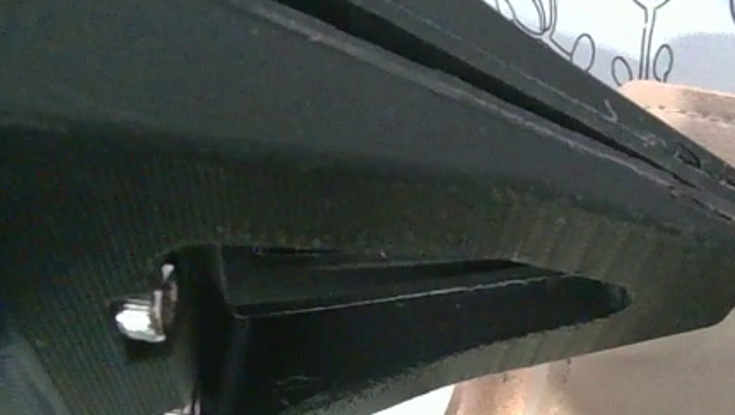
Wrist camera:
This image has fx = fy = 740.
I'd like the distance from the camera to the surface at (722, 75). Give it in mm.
98mm
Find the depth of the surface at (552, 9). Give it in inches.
4.6in
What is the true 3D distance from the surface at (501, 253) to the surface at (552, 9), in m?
0.066m
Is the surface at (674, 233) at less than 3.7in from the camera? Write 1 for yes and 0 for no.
1
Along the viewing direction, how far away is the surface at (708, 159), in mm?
77mm
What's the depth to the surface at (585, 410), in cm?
10.2cm
